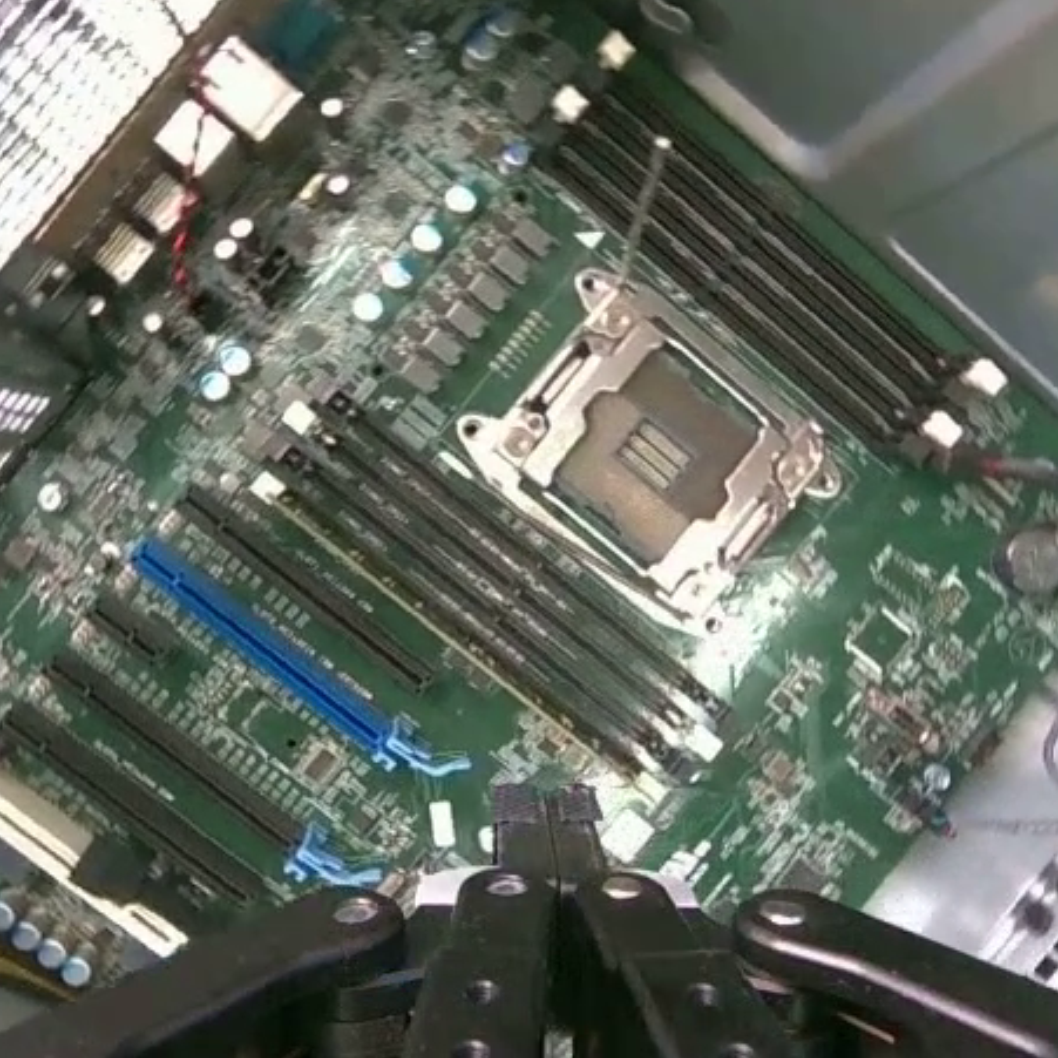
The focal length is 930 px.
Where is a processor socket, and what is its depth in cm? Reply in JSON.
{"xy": [648, 451], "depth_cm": 27.8}
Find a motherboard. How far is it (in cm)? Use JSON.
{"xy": [435, 498], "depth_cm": 27.5}
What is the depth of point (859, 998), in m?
0.086
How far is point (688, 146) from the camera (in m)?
0.272
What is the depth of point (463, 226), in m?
0.272
